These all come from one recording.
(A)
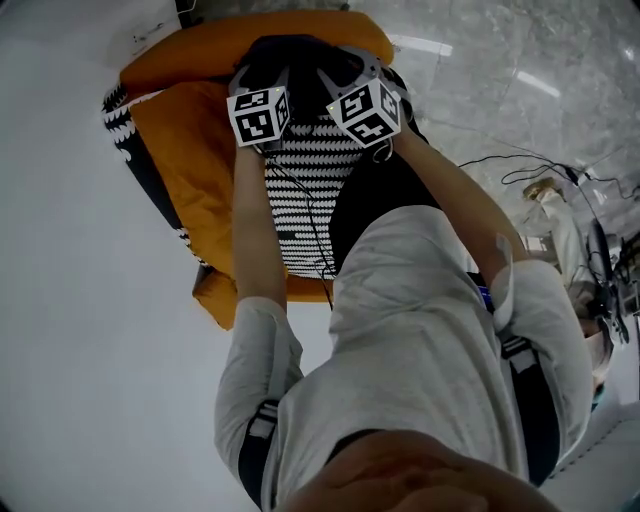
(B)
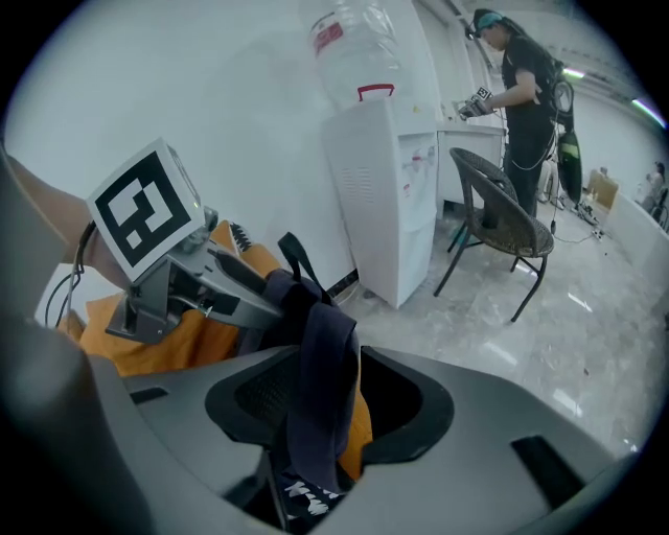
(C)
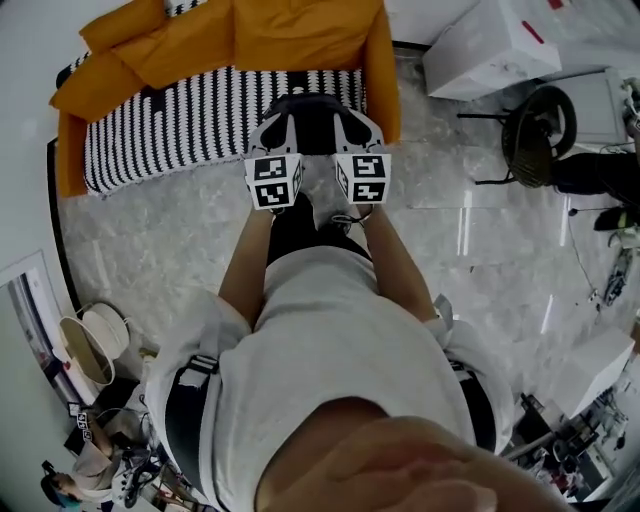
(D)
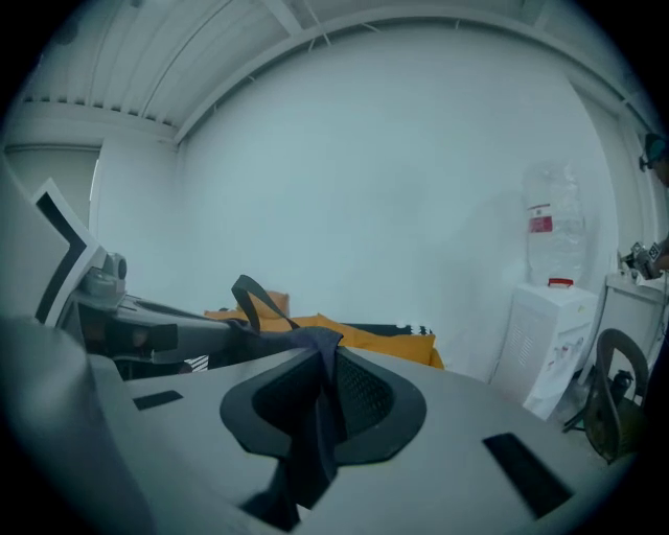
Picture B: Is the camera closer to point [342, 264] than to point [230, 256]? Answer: no
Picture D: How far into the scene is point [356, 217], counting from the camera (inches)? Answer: Looks like 29.3 in.
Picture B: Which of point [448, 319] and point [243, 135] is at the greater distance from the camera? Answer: Point [448, 319] is deeper.
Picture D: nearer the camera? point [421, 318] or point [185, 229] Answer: It looks like point [421, 318] is nearer.
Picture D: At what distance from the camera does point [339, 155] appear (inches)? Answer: Looks like 28.7 in.
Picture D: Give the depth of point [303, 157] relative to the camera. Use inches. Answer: Somewhere near 31.7 in.
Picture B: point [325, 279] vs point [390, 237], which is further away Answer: It would be point [325, 279].
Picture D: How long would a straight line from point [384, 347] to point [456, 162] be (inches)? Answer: It comes to 34.3 in.
